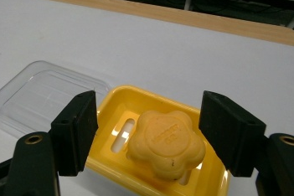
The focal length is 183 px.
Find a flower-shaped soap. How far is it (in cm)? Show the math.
Location: (167, 142)
Edges: (137, 123), (200, 164)
Size in pixels = sqrt((200 - 137)^2 + (164 - 123)^2) = 75 px
Real size: about 6.1 cm
Depth = focal length * real size / size in pixels = 183 * 6.1 / 75 = 14.9 cm
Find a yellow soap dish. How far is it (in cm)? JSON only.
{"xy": [123, 106], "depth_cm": 20.7}
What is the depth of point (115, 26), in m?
0.332
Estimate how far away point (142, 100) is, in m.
0.196
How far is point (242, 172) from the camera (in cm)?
7.2
